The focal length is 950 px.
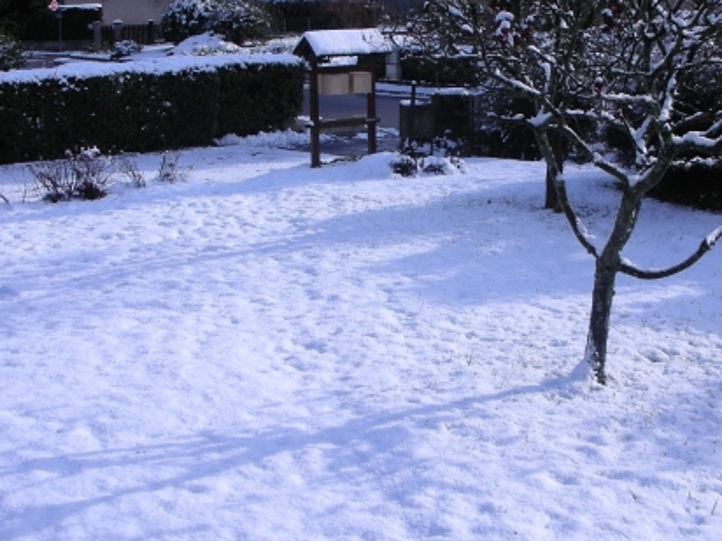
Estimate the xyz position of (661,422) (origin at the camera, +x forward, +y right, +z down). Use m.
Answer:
(5.77, 1.82, 0.92)

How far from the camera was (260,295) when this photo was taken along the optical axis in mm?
8403

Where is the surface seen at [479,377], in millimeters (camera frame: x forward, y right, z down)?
(6484, 805, 721)

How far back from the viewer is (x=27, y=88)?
1448cm

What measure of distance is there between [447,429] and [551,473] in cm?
74

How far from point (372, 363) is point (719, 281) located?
3940mm

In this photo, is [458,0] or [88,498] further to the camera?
[458,0]

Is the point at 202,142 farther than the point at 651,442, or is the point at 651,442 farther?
the point at 202,142

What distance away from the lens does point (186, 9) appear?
26.8 metres

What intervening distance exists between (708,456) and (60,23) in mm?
43452

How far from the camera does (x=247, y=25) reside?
2642 centimetres

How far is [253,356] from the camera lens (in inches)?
271

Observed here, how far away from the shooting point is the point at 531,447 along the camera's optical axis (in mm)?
5410

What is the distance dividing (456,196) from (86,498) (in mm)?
8364

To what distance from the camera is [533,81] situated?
293 inches

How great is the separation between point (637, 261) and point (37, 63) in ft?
78.8

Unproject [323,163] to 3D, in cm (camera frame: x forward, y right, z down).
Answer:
(1508, -60, -171)

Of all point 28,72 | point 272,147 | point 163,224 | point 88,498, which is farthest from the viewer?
point 272,147

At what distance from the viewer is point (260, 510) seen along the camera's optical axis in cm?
473

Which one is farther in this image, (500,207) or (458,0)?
(500,207)

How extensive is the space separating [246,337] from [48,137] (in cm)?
907

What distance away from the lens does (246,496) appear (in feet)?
16.0

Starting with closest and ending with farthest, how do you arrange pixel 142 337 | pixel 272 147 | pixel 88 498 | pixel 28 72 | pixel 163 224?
pixel 88 498 < pixel 142 337 < pixel 163 224 < pixel 28 72 < pixel 272 147
